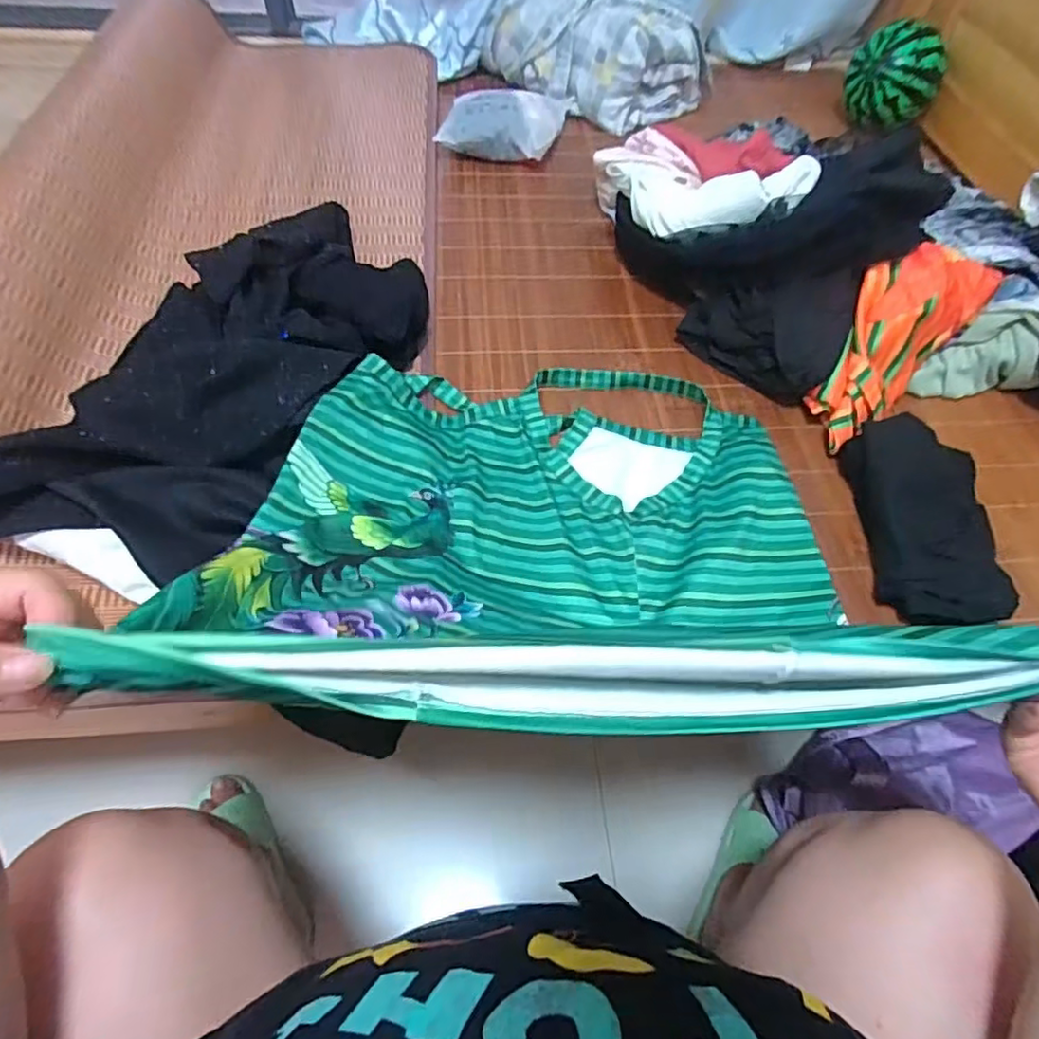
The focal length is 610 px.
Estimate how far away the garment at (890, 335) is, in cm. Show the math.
Endpoints: (999, 270), (829, 453)
Actual size ≈ 26.1 cm
Apparent size = √((999 − 829)² + (453 − 270)²) = 250 px
Distance from the camera = focal length × actual size / apparent size = 610 × 26.1 / 250 = 63.7 cm
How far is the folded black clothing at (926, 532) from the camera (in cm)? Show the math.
Endpoints: (891, 415), (956, 624)
Actual size ≈ 19.5 cm
Apparent size = √((956 − 891)² + (624 − 415)²) = 219 px
Distance from the camera = focal length × actual size / apparent size = 610 × 19.5 / 219 = 54.3 cm
